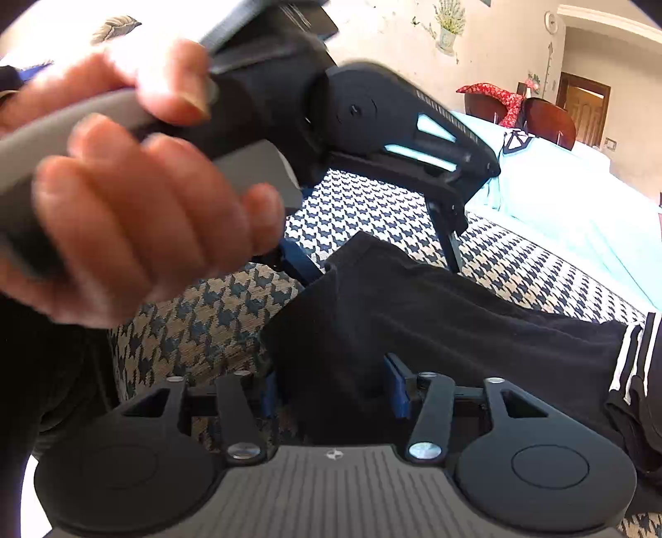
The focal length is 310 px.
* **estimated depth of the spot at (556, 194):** 15.1in
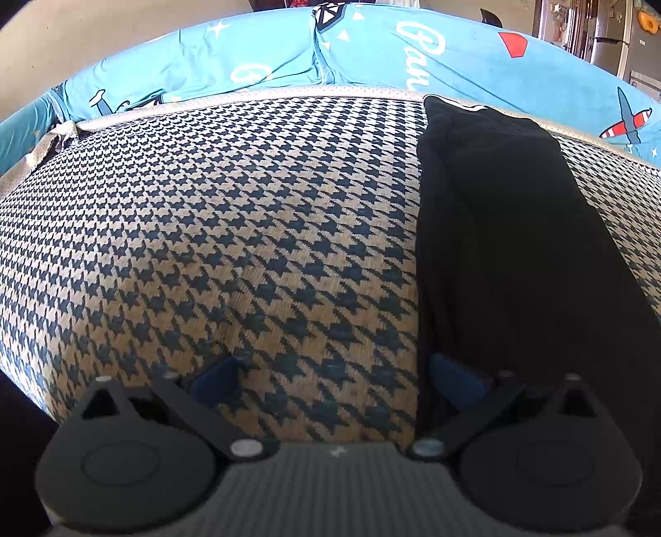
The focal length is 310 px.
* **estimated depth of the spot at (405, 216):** 9.0in
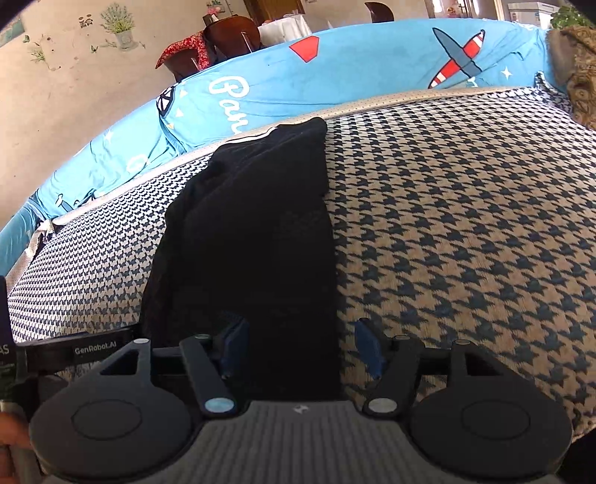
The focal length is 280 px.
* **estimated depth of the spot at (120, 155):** 22.1in
